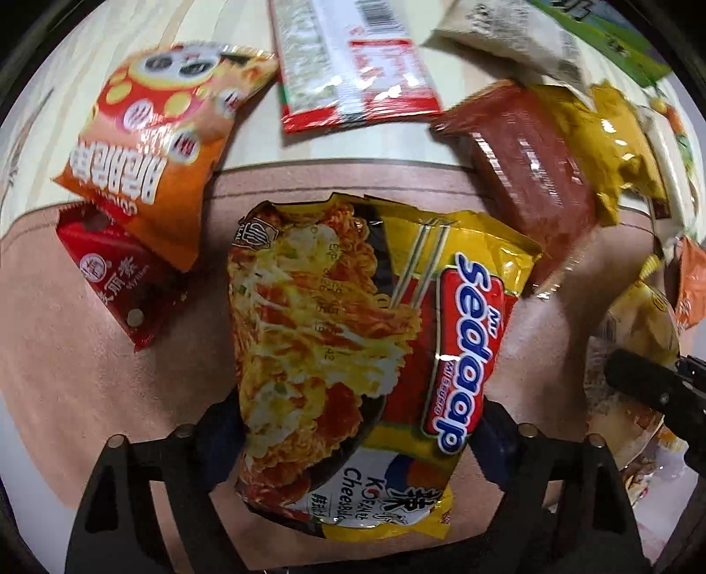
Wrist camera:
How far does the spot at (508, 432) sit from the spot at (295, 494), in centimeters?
They're about 7.3 cm apart.
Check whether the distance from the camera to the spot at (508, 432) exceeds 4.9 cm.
yes
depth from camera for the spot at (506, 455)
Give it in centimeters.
About 6.3 cm.
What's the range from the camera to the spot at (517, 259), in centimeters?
About 9.3 cm.
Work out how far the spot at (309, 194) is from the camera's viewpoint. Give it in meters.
That's 0.137 m.
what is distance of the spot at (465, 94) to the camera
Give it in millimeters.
132 mm.
